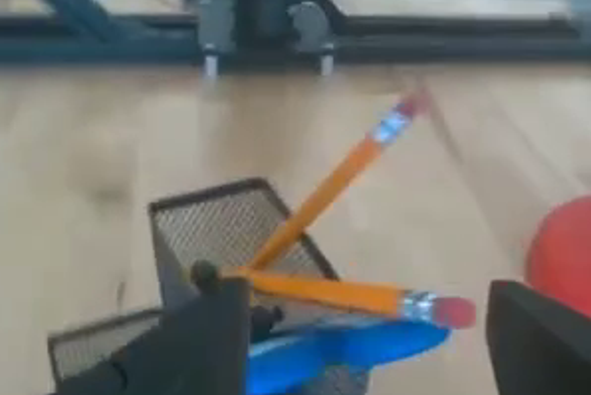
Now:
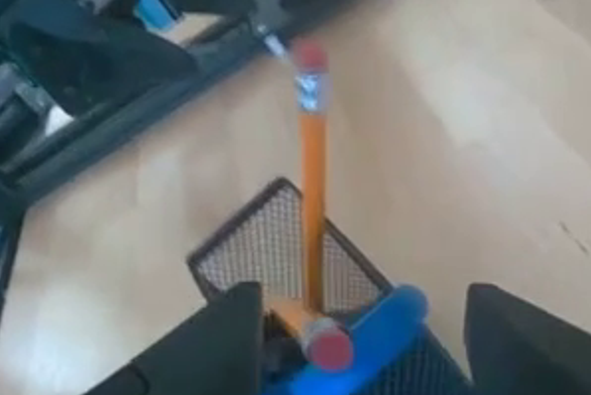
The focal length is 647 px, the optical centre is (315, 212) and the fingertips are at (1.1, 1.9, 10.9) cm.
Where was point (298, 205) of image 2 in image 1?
[268, 209]
